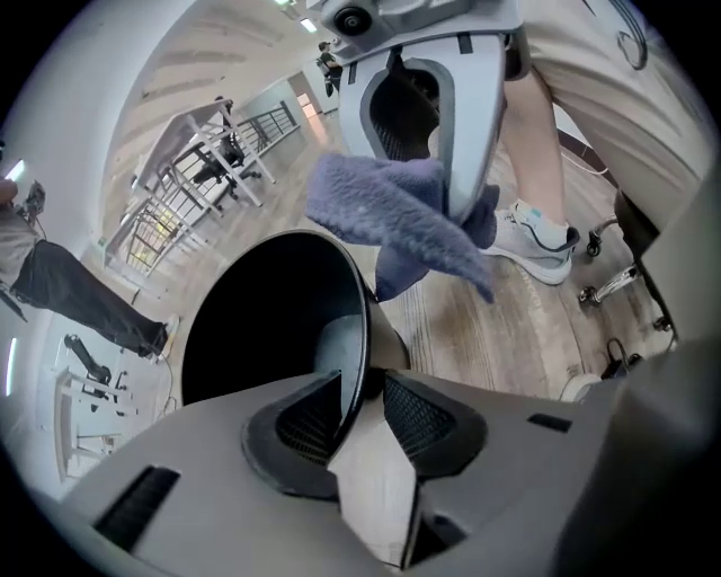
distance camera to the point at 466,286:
320 millimetres
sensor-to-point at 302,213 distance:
700 millimetres
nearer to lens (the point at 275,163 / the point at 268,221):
the point at 268,221
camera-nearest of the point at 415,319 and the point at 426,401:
the point at 426,401
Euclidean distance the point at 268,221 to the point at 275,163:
1429 millimetres
